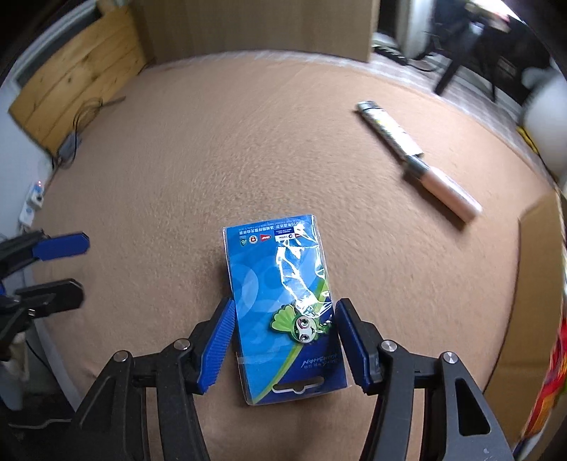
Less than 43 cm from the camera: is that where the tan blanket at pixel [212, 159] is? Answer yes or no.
yes
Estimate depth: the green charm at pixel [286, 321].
11.3 cm
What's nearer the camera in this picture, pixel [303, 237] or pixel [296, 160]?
pixel [303, 237]
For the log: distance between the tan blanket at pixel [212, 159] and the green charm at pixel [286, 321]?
15.7 cm
